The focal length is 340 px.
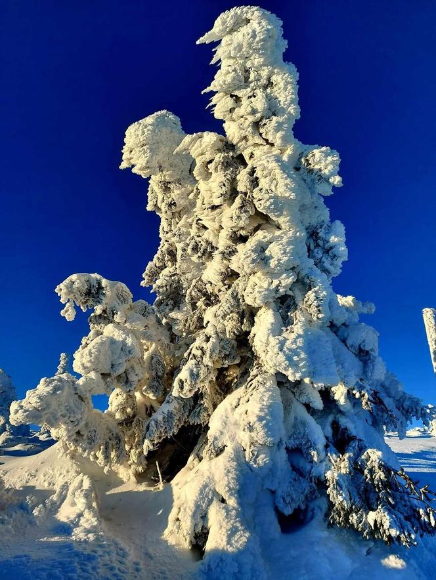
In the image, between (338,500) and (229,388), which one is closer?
(338,500)

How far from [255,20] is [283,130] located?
630 centimetres

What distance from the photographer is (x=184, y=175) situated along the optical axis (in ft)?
67.9

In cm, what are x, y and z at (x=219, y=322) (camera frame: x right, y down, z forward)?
(7, 133, 1408)

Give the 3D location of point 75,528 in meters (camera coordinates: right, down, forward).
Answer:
(-4.34, 7.28, 10.49)

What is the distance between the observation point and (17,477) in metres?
13.6

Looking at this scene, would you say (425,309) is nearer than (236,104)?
No

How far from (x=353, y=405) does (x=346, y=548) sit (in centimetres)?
480

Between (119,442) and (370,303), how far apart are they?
43.7 feet

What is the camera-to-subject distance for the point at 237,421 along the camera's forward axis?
1195 cm

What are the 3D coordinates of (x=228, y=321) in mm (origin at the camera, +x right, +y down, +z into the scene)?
(440, 1292, 13953)

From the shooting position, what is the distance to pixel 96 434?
14070 millimetres

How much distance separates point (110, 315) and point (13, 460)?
25.9 ft

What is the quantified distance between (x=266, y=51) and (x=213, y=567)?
2009 centimetres

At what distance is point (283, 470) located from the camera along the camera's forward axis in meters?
11.1

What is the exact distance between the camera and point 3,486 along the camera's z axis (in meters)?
11.7

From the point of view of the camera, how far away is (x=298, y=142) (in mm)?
15680

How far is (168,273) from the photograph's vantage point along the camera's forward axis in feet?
66.8

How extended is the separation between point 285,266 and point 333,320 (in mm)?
3153

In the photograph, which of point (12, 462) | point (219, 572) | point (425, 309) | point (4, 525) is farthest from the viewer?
point (425, 309)

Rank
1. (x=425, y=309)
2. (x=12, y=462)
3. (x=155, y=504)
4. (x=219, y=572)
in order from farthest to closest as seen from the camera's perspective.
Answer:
(x=425, y=309), (x=12, y=462), (x=155, y=504), (x=219, y=572)

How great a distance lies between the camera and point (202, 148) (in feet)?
52.0

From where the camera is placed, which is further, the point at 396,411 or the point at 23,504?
the point at 396,411
